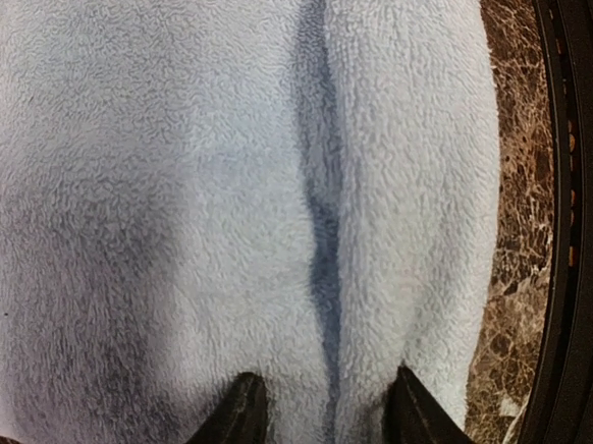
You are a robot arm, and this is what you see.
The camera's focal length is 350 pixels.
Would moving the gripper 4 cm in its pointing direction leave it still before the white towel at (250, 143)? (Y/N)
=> N
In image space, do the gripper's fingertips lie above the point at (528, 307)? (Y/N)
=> N
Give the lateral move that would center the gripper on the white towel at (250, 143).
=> left 1.9 cm
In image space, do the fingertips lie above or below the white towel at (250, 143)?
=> below
